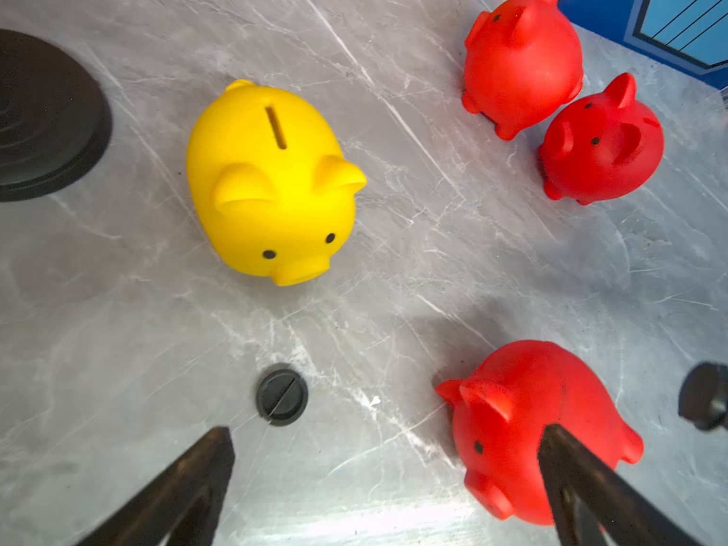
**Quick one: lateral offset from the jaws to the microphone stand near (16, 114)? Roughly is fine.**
Roughly 0.24 m to the left for the microphone stand near (16, 114).

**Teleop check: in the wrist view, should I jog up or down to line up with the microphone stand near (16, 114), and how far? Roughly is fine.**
Go 0.07 m up.

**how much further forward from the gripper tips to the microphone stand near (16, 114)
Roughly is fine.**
Roughly 0.16 m.

